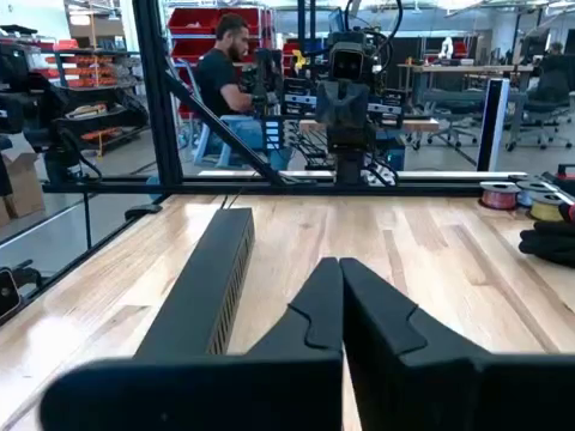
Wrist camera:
which farther point 524,34 vs the yellowish roll at pixel 544,210 - point 524,34
estimated 3D distance, the red roll at pixel 501,195 to the yellowish roll at pixel 544,210 - 75 millimetres
3D dist point 90,293 to point 35,348 - 99 millimetres
closer to camera (point 382,186 vs the red roll at pixel 501,195) - the red roll at pixel 501,195
measured depth of point 90,293 - 454 millimetres
